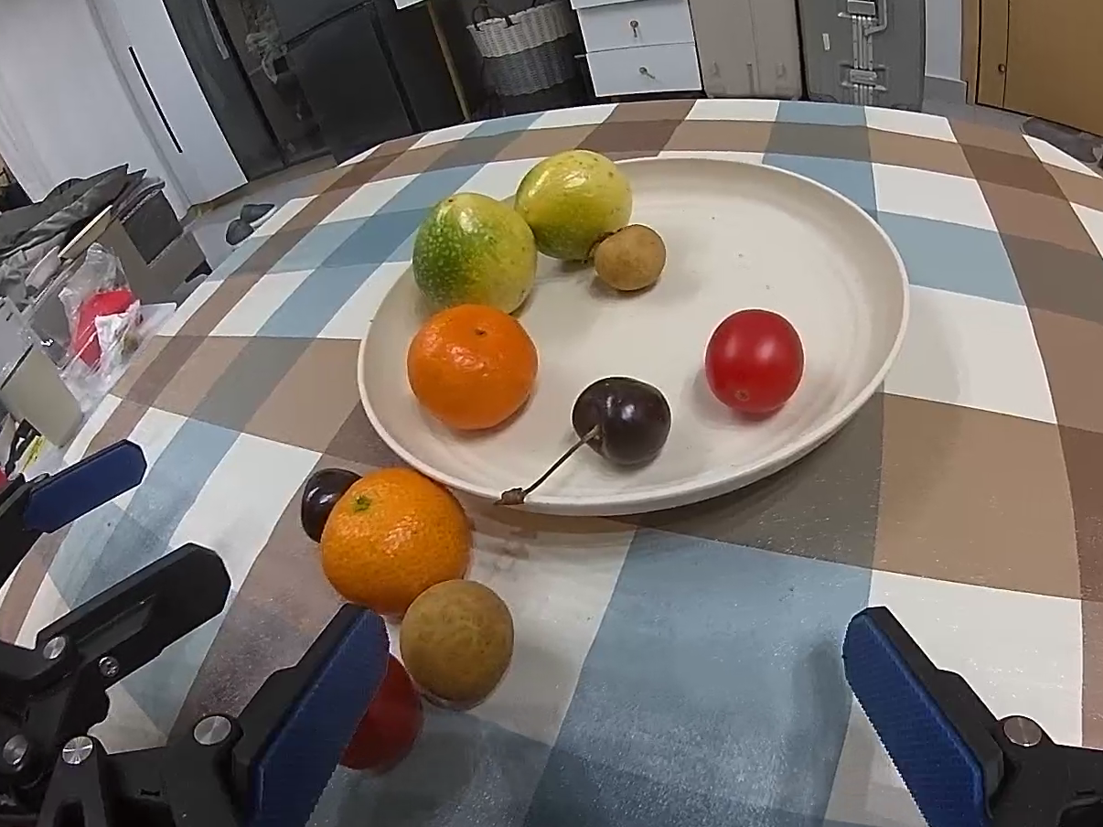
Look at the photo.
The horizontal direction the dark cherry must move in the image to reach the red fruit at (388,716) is left.
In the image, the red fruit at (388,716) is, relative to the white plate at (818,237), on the left.
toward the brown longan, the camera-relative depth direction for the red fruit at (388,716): farther
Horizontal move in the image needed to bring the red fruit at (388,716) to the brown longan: right.
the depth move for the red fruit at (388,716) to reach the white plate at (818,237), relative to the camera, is farther
